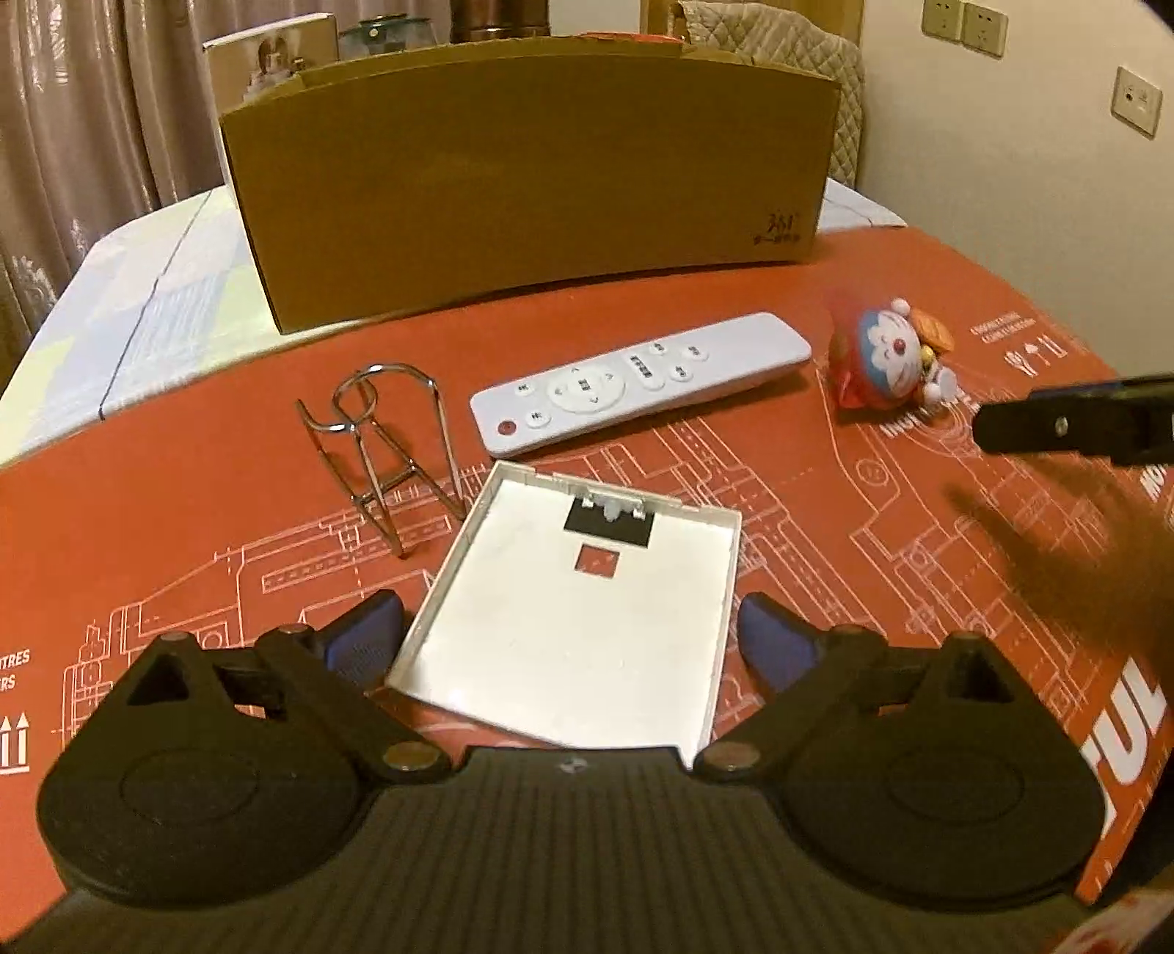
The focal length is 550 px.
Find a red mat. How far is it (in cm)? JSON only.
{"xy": [843, 529], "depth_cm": 17.9}
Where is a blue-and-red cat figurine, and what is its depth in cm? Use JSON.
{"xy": [888, 357], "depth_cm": 19.3}
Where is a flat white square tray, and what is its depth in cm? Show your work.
Location: (587, 609)
Opposite edges: (434, 582), (726, 645)
Apparent span = sqrt((726 - 434)**2 + (645 - 582)**2) = 299 px
Actual span ~ 8.8 cm
Depth = focal length * actual span / apparent span = 550 * 8.8 / 299 = 16.2 cm
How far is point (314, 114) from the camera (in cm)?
18.5
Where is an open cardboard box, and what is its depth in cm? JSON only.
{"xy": [529, 183], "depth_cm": 24.5}
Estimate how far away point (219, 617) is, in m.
0.151
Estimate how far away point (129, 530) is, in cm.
17.3
